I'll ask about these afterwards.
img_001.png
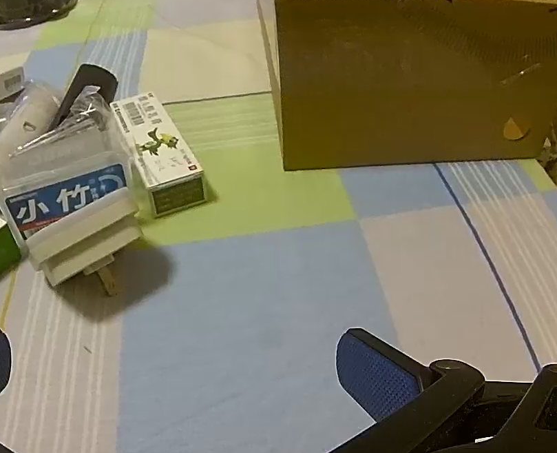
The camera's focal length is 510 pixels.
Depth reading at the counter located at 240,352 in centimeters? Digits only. 26.0
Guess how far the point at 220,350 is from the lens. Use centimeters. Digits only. 26.0
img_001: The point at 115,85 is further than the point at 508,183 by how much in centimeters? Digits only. 10.3
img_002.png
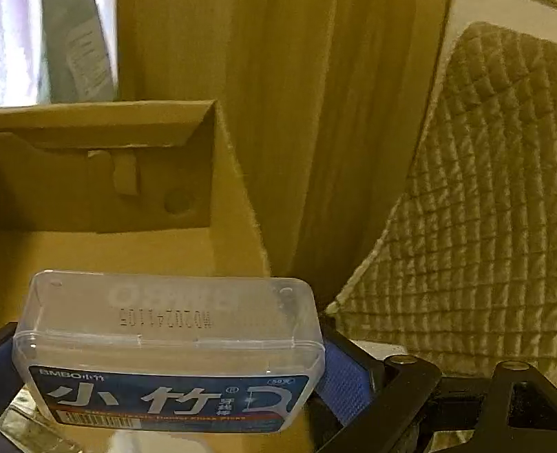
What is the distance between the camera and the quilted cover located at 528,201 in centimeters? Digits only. 55.1
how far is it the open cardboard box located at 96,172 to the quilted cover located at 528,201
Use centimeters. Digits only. 46.8
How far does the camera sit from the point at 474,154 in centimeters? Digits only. 63.9
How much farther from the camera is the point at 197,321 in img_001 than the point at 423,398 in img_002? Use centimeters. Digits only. 18.9
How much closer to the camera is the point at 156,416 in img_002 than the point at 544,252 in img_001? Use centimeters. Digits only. 18.4
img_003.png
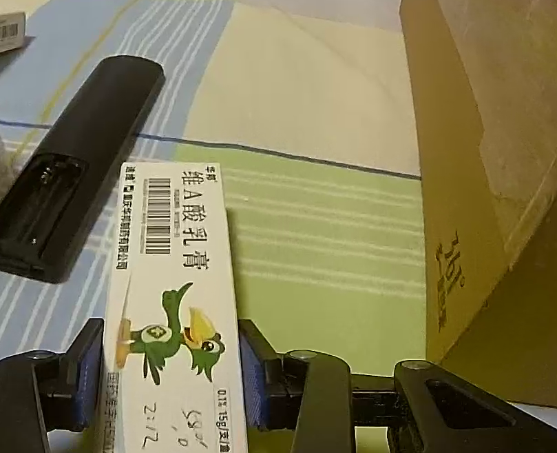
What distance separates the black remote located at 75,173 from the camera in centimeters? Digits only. 20.1
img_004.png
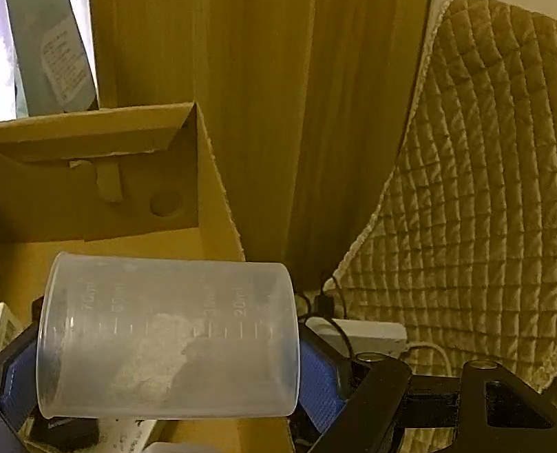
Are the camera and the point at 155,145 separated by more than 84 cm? No
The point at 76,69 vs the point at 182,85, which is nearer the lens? point at 76,69
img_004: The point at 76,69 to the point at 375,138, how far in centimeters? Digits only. 53.8
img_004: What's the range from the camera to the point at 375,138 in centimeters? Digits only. 85.9
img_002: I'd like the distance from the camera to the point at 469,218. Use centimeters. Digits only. 64.7
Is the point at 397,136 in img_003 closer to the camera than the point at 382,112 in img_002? Yes
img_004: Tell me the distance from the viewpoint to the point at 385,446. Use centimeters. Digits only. 7.4
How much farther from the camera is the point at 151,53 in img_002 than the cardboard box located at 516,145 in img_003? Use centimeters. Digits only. 49.3
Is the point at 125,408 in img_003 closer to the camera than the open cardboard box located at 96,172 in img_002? Yes
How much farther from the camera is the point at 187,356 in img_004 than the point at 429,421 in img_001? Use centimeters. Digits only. 4.3
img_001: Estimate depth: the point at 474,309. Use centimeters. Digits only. 27.7
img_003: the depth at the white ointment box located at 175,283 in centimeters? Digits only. 13.7
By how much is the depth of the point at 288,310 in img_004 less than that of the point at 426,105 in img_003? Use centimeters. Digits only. 12.9
